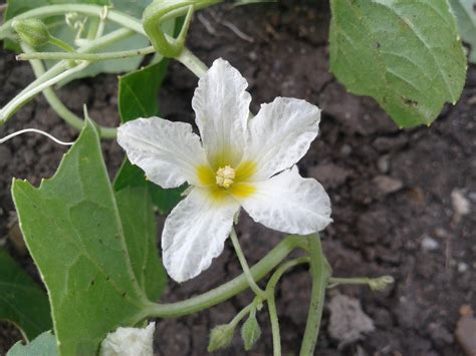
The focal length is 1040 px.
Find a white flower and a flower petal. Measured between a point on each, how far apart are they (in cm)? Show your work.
White flower: pixel (228, 167), depth ≈ 25.6 cm
Flower petal: pixel (222, 112), depth ≈ 24.8 cm
Offset in the image plane ≈ 1.3 cm
Depth offset = 25.6 - 24.8 = 0.8 cm
Straight-line distance = √(offset in the image plane² + depth offset²) = √(1.3² + 0.8²) = 1.5 cm
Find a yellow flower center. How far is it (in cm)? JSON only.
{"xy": [227, 179], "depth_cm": 25.4}
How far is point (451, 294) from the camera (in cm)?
31.9
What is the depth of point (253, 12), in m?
0.351
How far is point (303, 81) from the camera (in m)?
0.343
